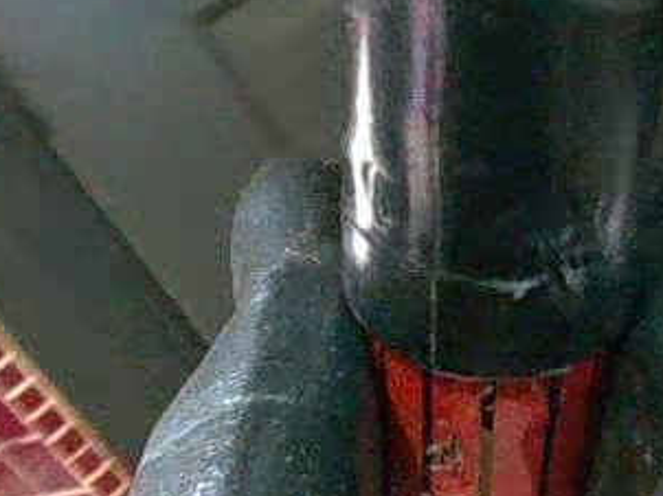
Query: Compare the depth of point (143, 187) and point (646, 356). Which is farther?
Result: point (143, 187)
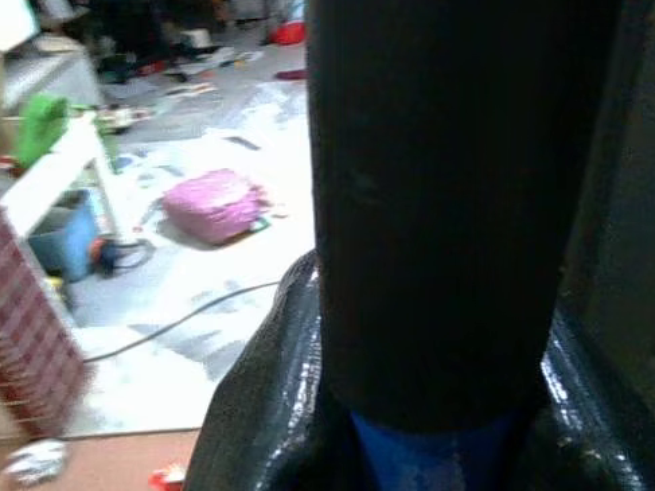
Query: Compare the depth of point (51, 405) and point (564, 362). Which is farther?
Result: point (51, 405)
